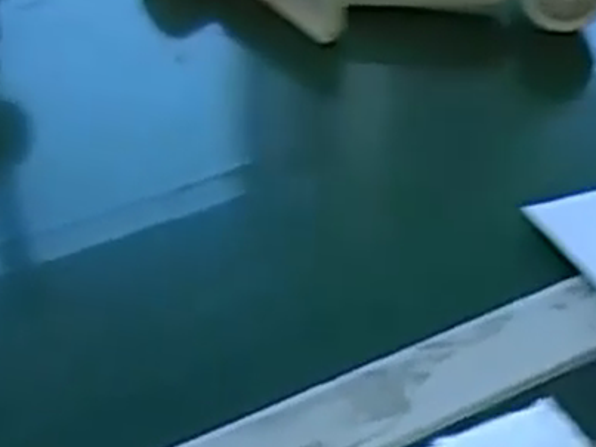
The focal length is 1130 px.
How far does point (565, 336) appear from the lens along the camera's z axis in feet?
1.599

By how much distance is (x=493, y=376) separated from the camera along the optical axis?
0.471m

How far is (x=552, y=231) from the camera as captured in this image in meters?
0.535

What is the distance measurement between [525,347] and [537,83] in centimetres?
24.4

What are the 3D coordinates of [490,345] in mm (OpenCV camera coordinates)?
(84, 53, 487)

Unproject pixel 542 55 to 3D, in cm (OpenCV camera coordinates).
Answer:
(15.0, -10.3, 68.4)

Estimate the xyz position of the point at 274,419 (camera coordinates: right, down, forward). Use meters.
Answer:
(-0.009, 0.079, 0.459)

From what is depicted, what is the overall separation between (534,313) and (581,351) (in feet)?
0.101

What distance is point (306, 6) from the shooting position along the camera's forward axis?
0.665m

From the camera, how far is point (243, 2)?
72.4 cm

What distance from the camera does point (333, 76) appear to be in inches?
27.20

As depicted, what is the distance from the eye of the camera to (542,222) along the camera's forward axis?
0.541 metres

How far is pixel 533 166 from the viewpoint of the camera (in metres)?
0.681

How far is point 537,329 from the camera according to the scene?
49.1cm

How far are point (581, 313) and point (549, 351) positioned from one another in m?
0.031
